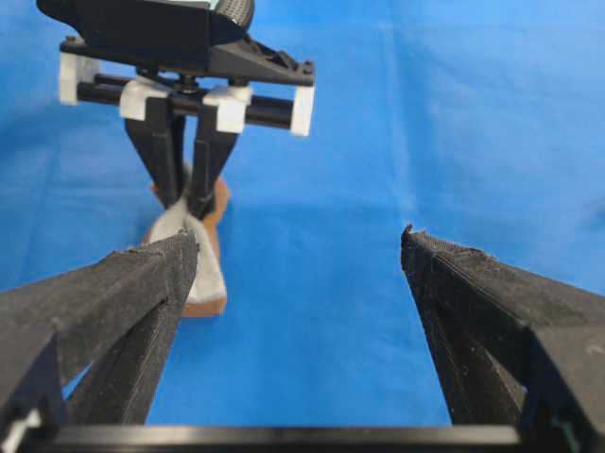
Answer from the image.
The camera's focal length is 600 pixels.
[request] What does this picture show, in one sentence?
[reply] It shows a black and white gripper at an orange-brown and grey object on a blue surface, seen between my own two dark gripper fingers.
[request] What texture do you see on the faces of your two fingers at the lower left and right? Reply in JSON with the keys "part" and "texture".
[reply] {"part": "gripper fingers", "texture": "ridged"}
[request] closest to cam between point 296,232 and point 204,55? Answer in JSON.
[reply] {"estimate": "point 204,55"}
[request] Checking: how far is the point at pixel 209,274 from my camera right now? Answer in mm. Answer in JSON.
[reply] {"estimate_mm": 359}
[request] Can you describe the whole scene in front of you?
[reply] My two dark gripper fingers reach in from the lower left and lower right, with a dark bar running between them along the bottom. At the upper left, another black and white gripper reaches down to an orange-brown object with a grey part on it. Everything is above a blue, cloth-like surface that is mostly empty on the right.
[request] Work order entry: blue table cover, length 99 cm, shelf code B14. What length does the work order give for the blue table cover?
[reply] The work order gives a length of 99 cm.
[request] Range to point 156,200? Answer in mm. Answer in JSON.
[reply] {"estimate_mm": 434}
